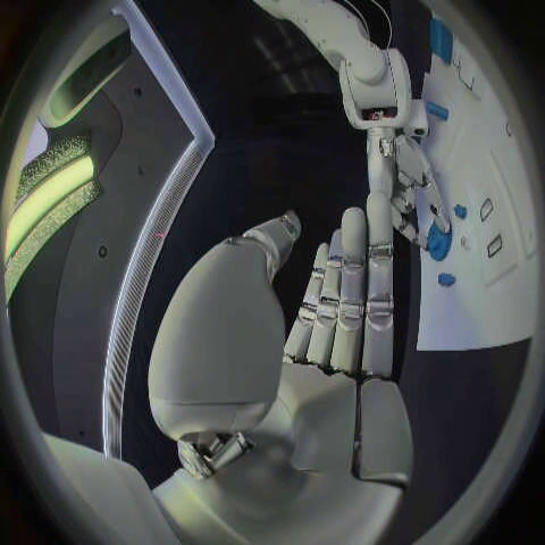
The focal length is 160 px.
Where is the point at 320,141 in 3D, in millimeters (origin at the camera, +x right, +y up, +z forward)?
(328, 750, 916)

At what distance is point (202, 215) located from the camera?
3.695 ft

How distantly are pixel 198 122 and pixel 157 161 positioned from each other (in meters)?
0.669

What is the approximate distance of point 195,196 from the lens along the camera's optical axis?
1.269 m

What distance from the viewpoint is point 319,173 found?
0.838 metres

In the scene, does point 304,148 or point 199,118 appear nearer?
point 304,148

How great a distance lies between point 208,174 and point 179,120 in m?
0.761

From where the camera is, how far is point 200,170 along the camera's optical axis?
1445mm

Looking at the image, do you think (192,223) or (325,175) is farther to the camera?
(192,223)

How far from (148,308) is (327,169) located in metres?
1.615

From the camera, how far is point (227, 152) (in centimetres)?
133.3

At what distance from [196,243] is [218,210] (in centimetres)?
25.3

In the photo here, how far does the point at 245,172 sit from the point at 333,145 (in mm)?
669

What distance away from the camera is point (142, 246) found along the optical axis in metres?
1.061

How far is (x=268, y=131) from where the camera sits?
1186mm

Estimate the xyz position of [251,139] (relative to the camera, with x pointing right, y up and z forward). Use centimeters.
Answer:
(-22.3, 102.0, 124.7)

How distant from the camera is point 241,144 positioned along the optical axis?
1.279 metres

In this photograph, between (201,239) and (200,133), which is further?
(200,133)

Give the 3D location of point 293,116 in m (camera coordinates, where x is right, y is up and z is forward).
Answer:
(0.173, 1.158, 1.137)

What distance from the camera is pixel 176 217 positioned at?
50.69 inches

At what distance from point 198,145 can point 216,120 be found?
33.3cm
